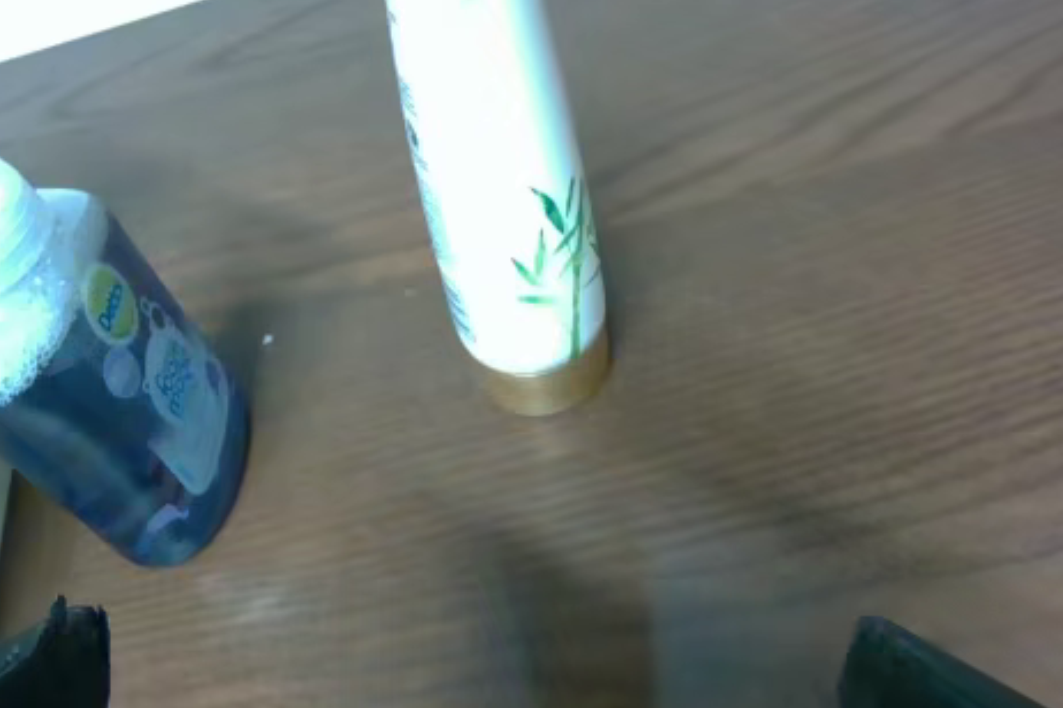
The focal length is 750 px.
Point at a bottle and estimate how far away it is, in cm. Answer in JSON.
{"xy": [491, 139], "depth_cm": 17.2}
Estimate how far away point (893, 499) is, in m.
0.21
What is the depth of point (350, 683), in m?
0.21
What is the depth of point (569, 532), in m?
0.23
